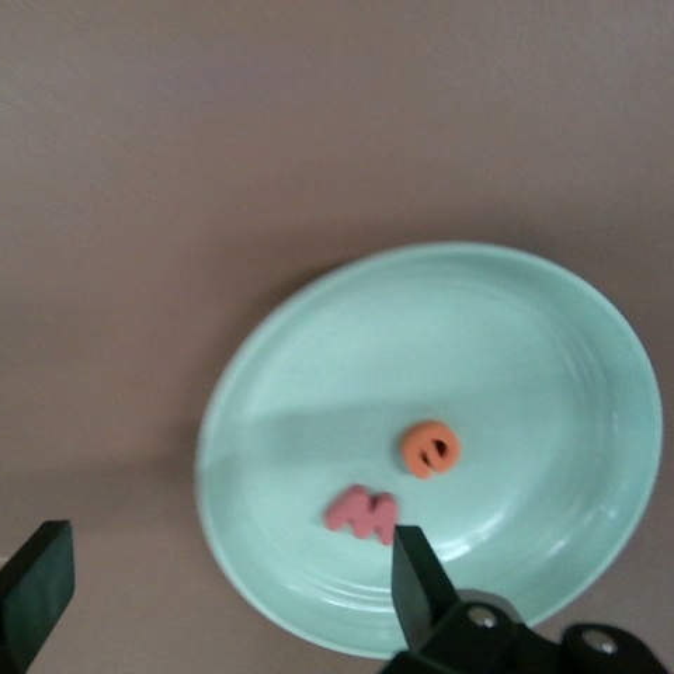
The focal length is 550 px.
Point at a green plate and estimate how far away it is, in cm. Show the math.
Location: (282, 421)
Edges: (195, 497), (659, 394)
Size in the image = sqrt((659 - 195)^2 + (497 - 394)^2) = 475 px
Actual size: about 20.0 cm
Depth = focal length * actual size / size in the image = 550 * 20.0 / 475 = 23.2 cm
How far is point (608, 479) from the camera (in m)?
0.247
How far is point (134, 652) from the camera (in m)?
0.281
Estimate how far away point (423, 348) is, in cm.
23.6
